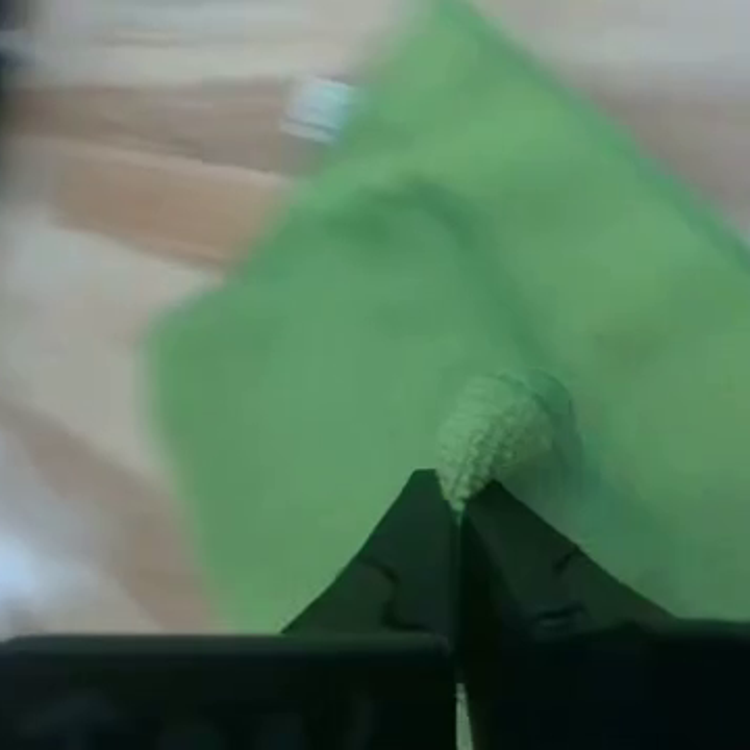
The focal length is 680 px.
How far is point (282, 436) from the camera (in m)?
0.225
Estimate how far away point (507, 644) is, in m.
0.068
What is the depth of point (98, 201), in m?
0.309
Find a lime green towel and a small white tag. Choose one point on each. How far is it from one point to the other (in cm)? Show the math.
Lime green towel: at (486, 246), depth ≈ 18.6 cm
Small white tag: at (319, 103), depth ≈ 23.2 cm
Difference in the image plane ≈ 7.7 cm
Depth difference = 23.2 − 18.6 = 4.6 cm
Total distance = √(difference in the image plane² + depth difference²) = √(7.7² + 4.6²) = 9.0 cm
